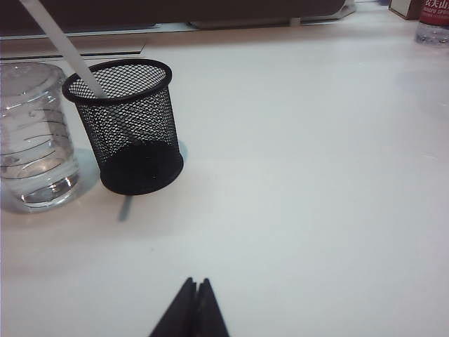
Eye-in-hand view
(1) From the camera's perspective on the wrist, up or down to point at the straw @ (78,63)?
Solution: Up.
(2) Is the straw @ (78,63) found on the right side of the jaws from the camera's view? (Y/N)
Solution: N.
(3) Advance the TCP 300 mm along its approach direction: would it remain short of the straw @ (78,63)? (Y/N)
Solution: N.
